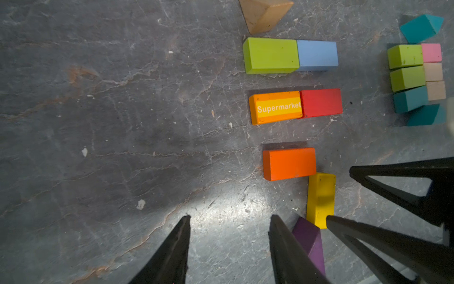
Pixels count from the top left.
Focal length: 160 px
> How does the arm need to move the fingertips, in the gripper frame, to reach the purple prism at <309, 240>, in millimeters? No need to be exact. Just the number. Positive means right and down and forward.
[+86, +80, +42]
